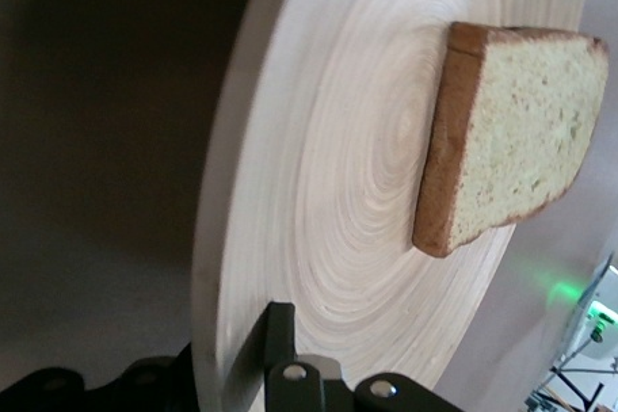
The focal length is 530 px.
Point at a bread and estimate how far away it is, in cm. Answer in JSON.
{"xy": [521, 90], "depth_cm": 24.8}
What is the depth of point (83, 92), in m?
0.141
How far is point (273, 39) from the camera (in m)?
0.100
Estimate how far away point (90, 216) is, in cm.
15.7
